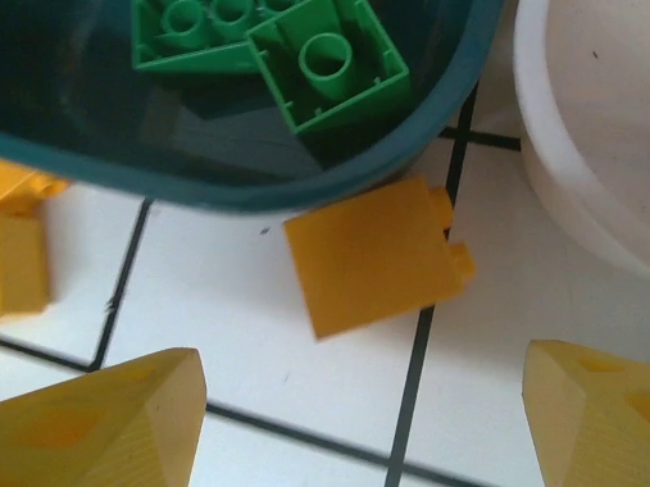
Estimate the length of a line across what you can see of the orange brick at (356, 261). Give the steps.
Physical span ≈ 3.9 cm
Edges: (299, 281), (446, 232)
Span in the image = sqrt((446 - 299)^2 + (281 - 232)^2) = 155 px
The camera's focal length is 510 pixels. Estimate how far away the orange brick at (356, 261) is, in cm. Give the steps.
Depth = focal length * physical span / span in the image = 510 * 3.9 / 155 = 12.8 cm
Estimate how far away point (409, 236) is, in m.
0.126
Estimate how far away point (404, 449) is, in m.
0.144
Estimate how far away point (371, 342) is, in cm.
15.2
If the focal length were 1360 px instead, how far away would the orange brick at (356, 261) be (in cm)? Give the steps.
Depth = focal length * physical span / span in the image = 1360 * 3.9 / 155 = 34.2 cm
